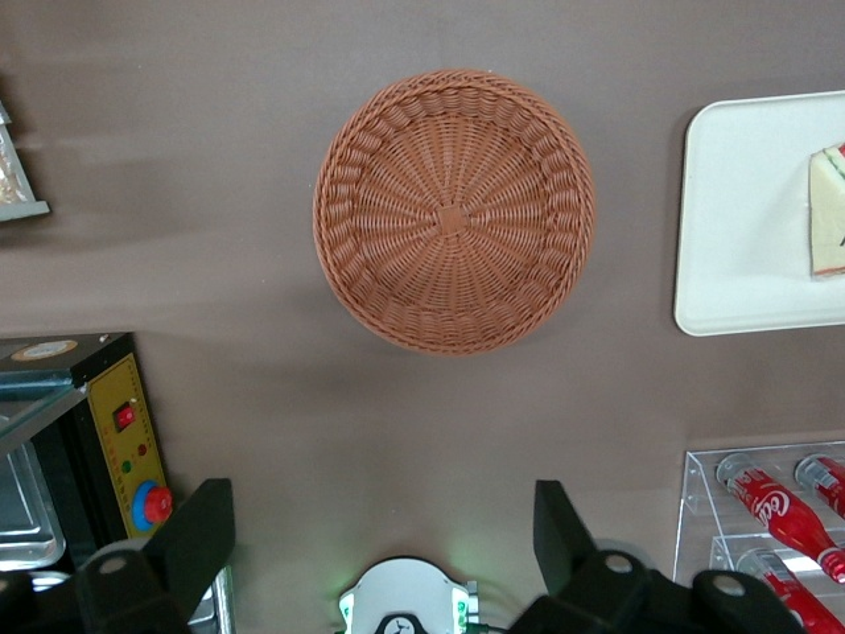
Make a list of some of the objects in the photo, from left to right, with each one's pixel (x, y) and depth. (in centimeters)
1. brown wicker basket: [454, 209], 57.2 cm
2. clear plastic bin: [714, 530], 72.4 cm
3. white rectangular tray: [743, 264], 60.5 cm
4. red cola bottle: [766, 565], 66.1 cm
5. red cola bottle: [782, 513], 60.1 cm

